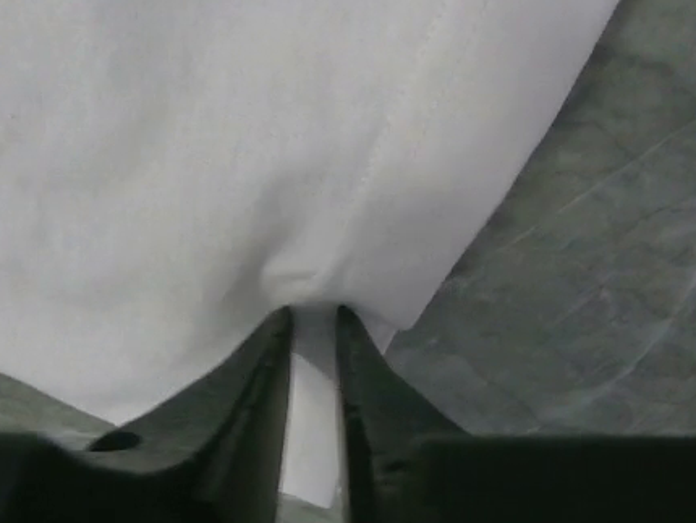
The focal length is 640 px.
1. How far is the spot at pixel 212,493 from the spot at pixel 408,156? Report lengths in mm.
Approx. 75 millimeters.
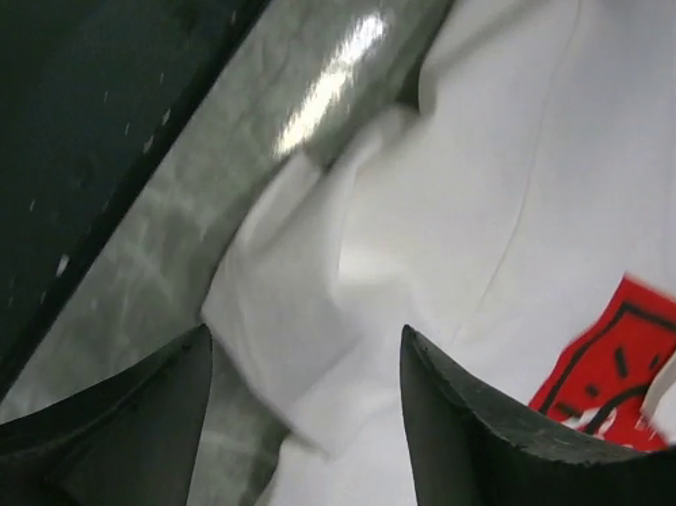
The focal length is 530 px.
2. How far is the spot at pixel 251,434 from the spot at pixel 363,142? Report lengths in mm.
Approx. 131 millimeters.
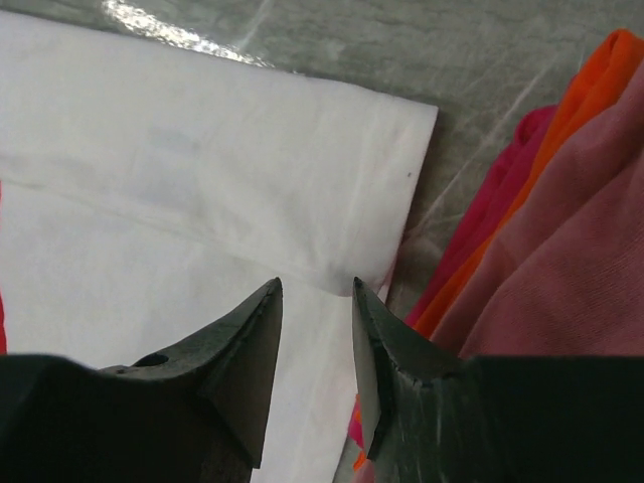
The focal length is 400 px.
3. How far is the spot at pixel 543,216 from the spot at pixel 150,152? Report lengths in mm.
Approx. 175 millimeters.
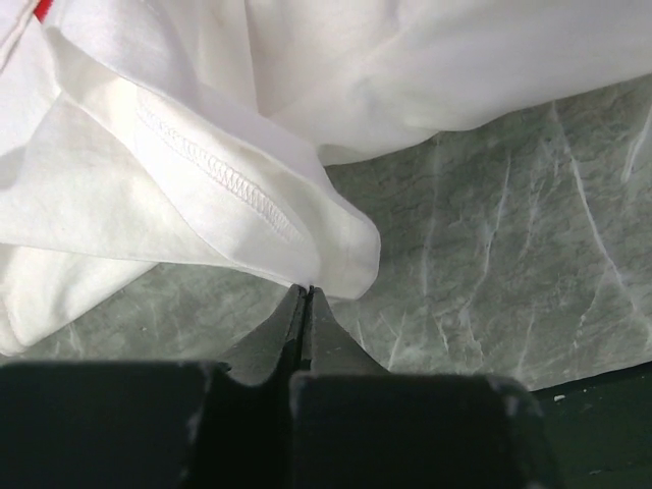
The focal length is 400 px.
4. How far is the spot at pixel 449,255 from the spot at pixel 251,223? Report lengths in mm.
Approx. 100 millimeters.
